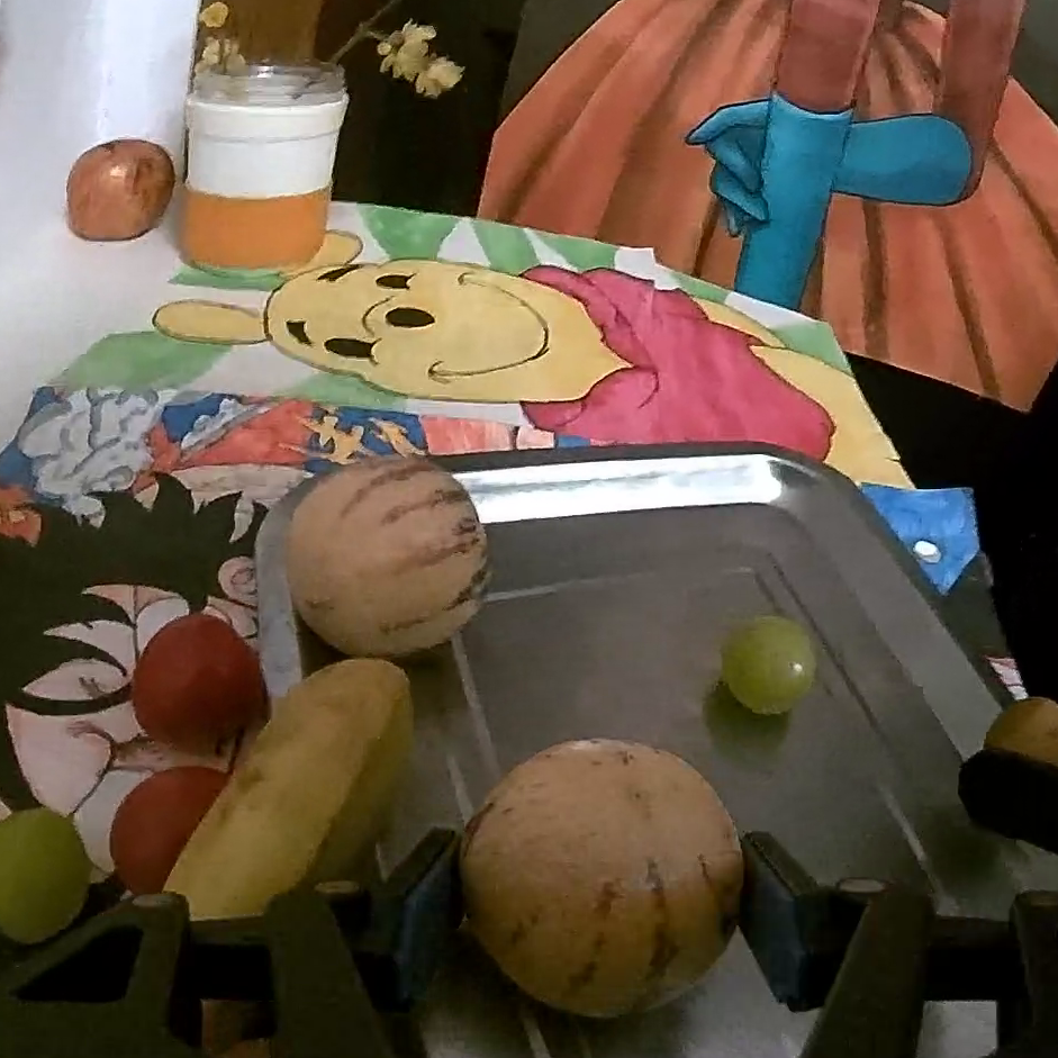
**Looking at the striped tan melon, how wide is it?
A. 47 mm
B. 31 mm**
A

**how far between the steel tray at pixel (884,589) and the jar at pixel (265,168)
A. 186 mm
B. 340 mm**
B

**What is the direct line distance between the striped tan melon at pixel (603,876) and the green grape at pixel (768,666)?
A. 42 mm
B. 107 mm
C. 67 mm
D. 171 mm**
B

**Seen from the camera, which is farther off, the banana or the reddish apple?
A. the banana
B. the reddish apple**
B

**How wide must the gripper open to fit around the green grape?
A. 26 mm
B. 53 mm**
A

